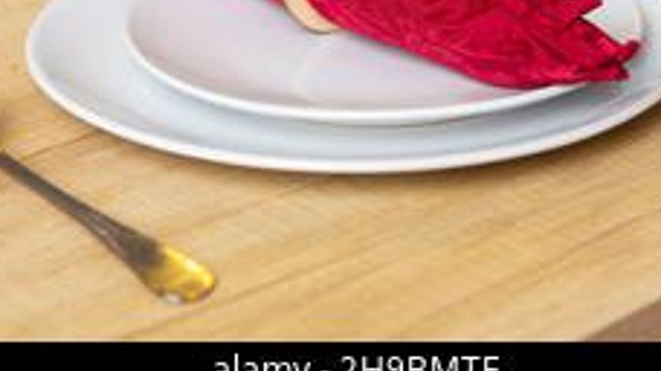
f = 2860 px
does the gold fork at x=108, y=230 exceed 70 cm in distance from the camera yep
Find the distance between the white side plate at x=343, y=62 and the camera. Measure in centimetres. about 118.7 cm
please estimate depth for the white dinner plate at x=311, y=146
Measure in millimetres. about 1124 mm
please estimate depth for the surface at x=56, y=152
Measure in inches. about 45.4 in
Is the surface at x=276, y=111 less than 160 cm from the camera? yep
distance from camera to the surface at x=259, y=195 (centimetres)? about 111.2 cm
